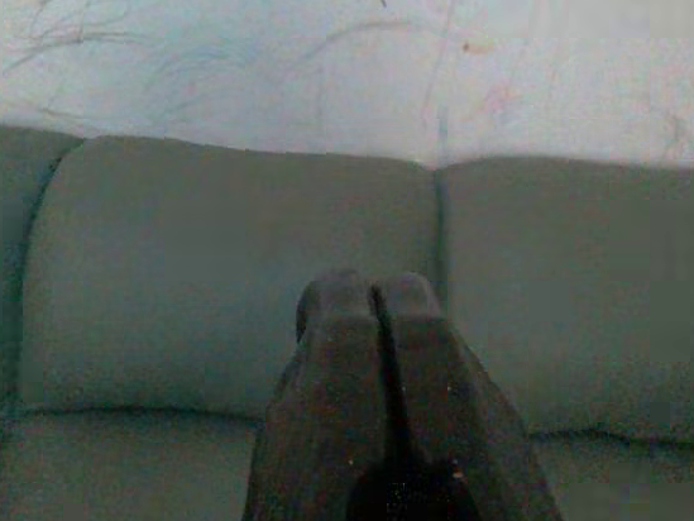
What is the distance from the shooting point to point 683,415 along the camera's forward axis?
21.70 inches

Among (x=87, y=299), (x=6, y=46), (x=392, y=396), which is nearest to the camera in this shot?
(x=392, y=396)

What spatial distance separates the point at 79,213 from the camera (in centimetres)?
55.5

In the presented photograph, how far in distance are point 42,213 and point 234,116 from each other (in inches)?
10.55

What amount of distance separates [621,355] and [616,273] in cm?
8.8

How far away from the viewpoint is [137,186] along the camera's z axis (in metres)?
0.566

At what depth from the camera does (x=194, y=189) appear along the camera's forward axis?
1.855 ft

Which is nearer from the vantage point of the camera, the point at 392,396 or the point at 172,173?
the point at 392,396

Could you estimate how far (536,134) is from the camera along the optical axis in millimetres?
673

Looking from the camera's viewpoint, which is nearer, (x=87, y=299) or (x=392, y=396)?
(x=392, y=396)

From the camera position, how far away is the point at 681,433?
55.9 cm

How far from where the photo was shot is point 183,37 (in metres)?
0.653

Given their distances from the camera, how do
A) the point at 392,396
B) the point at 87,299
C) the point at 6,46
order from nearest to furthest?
the point at 392,396
the point at 87,299
the point at 6,46

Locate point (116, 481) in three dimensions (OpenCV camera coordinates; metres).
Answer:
(-0.244, 0.233, 0.525)

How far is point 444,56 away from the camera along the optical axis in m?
0.654

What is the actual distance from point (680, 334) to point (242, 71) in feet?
1.974

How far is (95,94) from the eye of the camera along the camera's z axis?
0.673 m

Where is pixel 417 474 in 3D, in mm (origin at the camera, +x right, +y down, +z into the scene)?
(8, 25, 59)

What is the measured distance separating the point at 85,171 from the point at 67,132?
159mm

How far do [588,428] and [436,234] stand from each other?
0.267 metres

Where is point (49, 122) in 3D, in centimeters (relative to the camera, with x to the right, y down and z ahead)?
(-41.5, -19.3, 68.2)

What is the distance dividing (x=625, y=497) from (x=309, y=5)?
675mm

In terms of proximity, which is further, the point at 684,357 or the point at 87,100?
the point at 87,100
